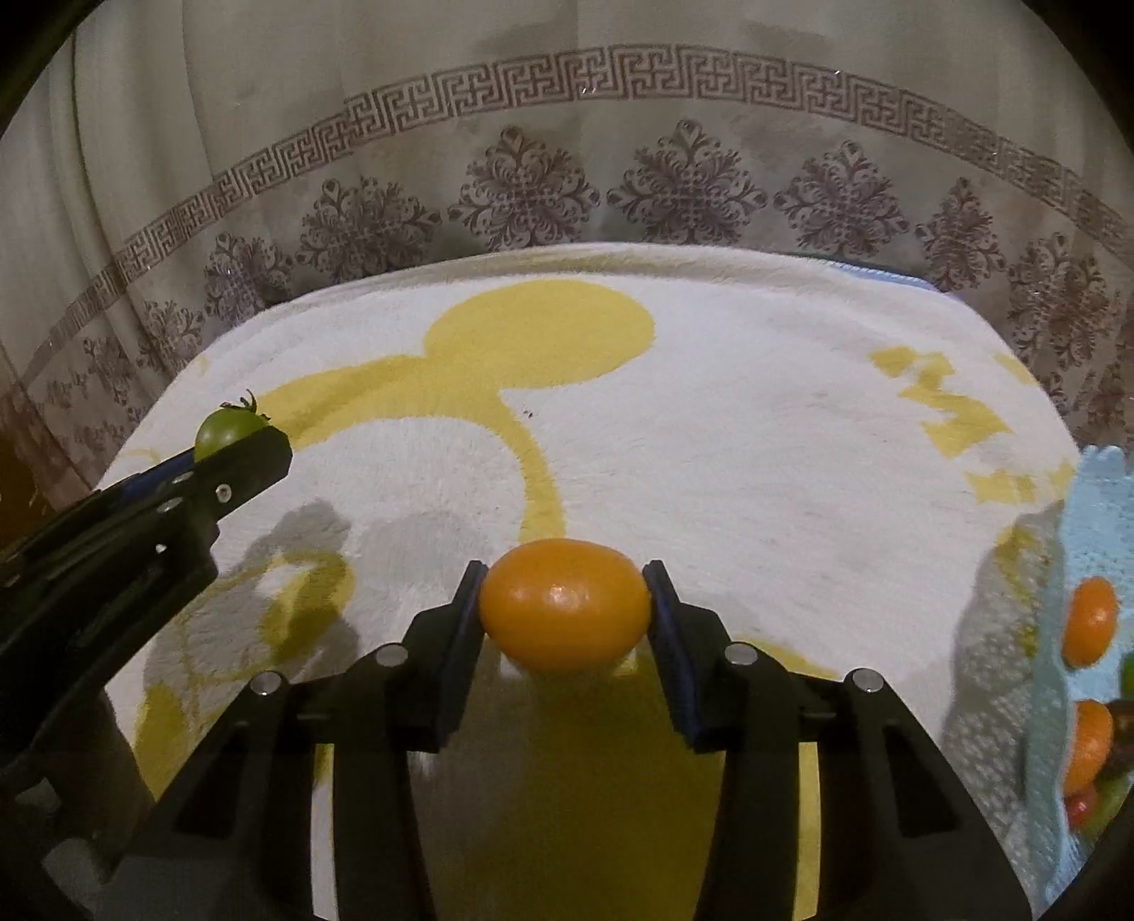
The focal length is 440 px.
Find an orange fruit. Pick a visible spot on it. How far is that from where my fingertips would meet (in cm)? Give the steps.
Where the fingertips would meet: pixel (566, 584), depth: about 12.9 cm
Orange fruit: pixel (565, 606), depth: about 9.4 cm
Ahead = object depth - fingertip depth = 9.4 - 12.9 = -3.5 cm
Right of the fingertips: about -0.1 cm
Down from the fingertips: about -0.5 cm
Straight-line distance = sqrt(ahead^2 + right^2 + down^2) = sqrt((-3.5)^2 + (-0.1)^2 + (-0.5)^2) = 3.5 cm
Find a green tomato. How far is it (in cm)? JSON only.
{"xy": [230, 424], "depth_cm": 11.9}
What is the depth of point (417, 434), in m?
0.212
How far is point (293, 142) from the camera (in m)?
0.288
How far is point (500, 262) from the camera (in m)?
0.324
